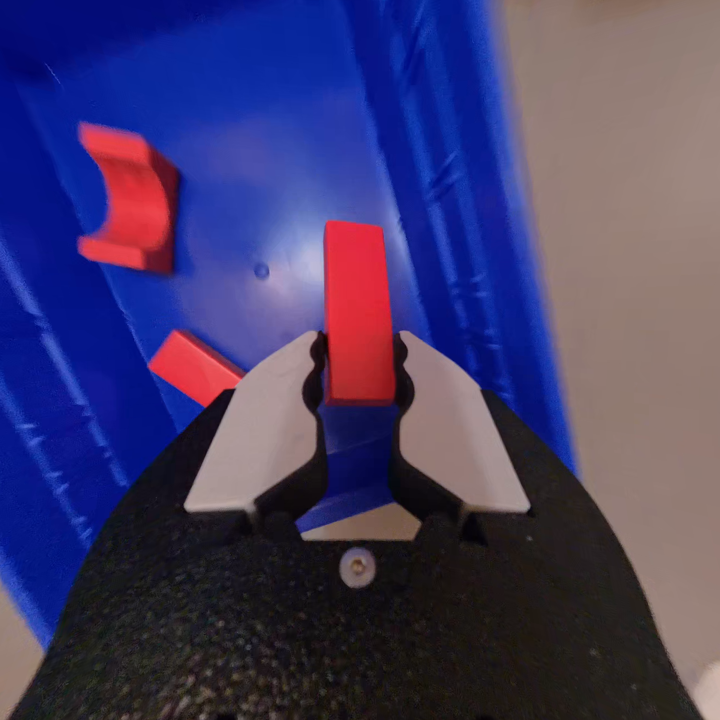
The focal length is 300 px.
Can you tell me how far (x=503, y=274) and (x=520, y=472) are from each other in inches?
2.86

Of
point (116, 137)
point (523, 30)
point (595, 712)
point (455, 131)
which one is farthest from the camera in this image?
point (523, 30)

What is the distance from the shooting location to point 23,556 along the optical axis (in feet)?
0.378

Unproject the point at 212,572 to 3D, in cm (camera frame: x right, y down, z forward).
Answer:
(-2.4, 3.4, 4.8)

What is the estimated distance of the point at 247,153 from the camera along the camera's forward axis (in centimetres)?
17.8

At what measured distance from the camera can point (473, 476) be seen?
0.067 meters

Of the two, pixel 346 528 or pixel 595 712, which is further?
pixel 346 528

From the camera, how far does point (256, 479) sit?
6.7cm

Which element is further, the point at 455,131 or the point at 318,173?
the point at 318,173

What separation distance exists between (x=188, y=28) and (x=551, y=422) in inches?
10.51

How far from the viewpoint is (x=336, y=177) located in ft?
0.599

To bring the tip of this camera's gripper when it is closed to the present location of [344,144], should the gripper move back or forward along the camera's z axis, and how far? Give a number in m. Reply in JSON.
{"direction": "forward", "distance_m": 0.036}

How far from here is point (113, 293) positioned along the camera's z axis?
187 mm

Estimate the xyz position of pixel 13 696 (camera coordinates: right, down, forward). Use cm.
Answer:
(-26.8, 26.0, 23.4)

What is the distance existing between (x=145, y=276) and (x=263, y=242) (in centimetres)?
7.6

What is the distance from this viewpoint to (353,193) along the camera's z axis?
185mm

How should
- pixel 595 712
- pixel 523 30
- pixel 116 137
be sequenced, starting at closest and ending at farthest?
pixel 595 712, pixel 116 137, pixel 523 30

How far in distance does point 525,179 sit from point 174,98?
0.700ft

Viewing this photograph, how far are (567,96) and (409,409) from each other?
22.8 cm

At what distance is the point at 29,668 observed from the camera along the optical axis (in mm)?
231

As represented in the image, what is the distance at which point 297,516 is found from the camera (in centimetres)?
7.3

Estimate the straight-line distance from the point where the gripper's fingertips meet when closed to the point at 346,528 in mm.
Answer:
161

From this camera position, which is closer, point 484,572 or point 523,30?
point 484,572

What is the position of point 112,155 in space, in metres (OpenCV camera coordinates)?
(-0.122, -0.101, 0.148)

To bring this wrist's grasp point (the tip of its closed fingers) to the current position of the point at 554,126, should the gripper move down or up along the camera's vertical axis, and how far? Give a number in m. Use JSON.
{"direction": "up", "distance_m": 0.133}

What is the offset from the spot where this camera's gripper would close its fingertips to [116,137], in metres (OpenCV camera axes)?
(-0.118, -0.098, 0.004)

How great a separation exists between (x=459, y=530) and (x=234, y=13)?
0.261m
